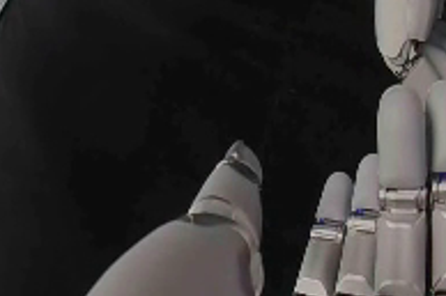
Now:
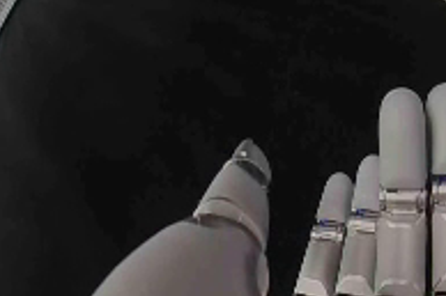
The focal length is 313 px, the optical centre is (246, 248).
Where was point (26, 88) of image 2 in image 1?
[25, 73]
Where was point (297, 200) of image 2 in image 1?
[293, 199]
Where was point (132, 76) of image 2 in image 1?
[131, 67]
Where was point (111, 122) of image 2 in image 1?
[109, 111]
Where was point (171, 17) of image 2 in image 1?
[172, 9]
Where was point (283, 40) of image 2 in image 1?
[282, 39]
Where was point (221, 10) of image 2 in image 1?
[222, 5]
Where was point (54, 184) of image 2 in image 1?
[50, 170]
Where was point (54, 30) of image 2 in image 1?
[54, 16]
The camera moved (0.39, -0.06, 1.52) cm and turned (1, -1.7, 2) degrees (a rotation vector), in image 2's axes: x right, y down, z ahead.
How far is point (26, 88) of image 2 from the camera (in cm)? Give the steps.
In image 1: (25, 73)
Lens distortion: too large to triangulate
Estimated depth: about 76.2 cm
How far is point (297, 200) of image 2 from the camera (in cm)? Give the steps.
In image 1: (293, 199)
Lens distortion: too large to triangulate
Estimated depth: about 58.5 cm
